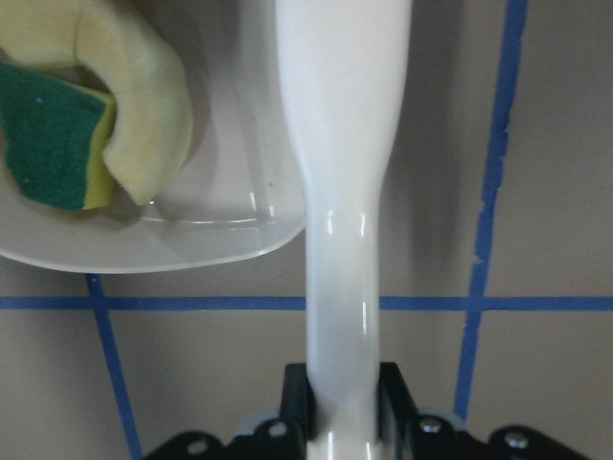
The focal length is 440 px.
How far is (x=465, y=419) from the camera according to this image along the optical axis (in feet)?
1.006

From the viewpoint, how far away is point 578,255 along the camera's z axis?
0.256m

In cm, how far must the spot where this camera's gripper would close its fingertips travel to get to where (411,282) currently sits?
12.4

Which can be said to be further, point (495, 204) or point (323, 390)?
point (495, 204)

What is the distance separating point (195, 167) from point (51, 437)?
263 mm

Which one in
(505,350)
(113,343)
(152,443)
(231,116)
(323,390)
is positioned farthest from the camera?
(152,443)

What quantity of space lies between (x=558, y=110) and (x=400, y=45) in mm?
132

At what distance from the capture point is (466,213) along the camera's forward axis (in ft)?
0.822

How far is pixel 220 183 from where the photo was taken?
248 mm

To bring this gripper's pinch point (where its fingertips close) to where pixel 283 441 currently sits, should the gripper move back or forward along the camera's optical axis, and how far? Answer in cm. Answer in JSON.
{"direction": "back", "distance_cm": 5.2}

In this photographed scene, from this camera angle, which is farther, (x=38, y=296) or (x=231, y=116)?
(x=38, y=296)

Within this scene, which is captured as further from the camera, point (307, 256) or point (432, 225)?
point (432, 225)

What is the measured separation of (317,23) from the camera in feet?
0.432

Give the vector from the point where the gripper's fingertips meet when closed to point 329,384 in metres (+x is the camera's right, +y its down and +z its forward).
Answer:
(-0.006, -0.010, -0.019)

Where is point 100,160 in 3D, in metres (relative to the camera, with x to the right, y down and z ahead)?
(-0.102, -0.032, 0.213)

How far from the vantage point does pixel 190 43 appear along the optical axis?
8.88 inches

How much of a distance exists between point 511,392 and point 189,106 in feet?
0.885

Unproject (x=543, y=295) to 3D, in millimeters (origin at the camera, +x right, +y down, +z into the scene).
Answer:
(140, 42, 268)

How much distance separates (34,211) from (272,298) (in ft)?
0.460

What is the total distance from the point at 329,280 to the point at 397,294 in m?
0.143

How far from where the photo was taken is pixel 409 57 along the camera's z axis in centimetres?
22.1

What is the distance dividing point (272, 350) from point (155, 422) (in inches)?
4.53

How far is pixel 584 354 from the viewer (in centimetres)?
28.1

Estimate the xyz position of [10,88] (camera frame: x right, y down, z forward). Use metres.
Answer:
(-0.135, -0.062, 0.197)

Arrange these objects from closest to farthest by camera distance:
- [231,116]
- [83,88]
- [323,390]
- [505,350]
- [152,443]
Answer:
[323,390]
[83,88]
[231,116]
[505,350]
[152,443]

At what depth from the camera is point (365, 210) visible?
0.465 feet

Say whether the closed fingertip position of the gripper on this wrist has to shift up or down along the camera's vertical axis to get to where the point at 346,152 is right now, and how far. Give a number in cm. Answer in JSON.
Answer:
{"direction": "up", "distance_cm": 8.3}
